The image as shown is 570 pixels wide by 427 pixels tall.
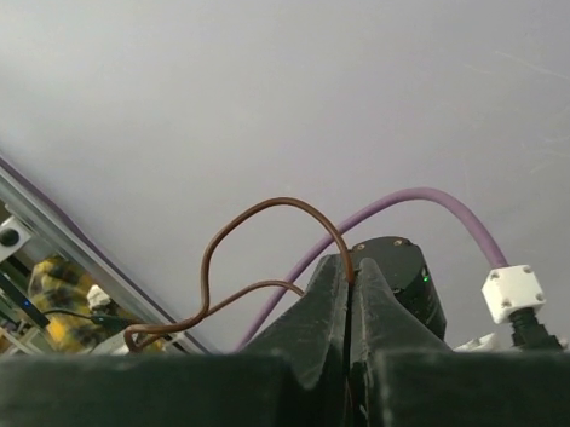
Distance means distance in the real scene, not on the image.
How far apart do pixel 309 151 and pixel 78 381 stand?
60.2cm

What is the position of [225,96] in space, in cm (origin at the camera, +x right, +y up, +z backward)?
(-6.6, 13.5, -61.6)

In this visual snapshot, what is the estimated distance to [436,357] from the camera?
3.3 centimetres

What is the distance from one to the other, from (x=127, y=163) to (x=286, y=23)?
0.873 ft

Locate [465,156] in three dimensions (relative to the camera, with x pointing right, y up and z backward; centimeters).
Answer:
(21.5, 6.8, -59.9)

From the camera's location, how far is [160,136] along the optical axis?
65.3 cm

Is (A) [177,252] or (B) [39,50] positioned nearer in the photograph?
(B) [39,50]

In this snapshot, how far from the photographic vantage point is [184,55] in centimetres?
60.1

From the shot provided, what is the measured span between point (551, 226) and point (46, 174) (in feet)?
2.106

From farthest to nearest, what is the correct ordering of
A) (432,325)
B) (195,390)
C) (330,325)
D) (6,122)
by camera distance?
(6,122) > (432,325) > (330,325) > (195,390)

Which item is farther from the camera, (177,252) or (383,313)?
(177,252)

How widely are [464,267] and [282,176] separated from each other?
26.7 centimetres

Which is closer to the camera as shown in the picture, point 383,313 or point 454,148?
point 383,313

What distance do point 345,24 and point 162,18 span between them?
0.651 feet

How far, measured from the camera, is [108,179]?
694 millimetres

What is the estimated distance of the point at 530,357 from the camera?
0.032m

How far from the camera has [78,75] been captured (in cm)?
63.4

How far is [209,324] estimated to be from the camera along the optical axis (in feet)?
2.543

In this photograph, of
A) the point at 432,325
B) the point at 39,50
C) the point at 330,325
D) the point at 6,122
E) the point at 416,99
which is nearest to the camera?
the point at 330,325

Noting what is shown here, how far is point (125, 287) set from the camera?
0.747 meters

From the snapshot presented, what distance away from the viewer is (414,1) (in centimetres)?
53.1

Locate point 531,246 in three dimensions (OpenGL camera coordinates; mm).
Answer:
(318, -42, -638)

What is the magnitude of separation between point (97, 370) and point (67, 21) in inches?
25.65
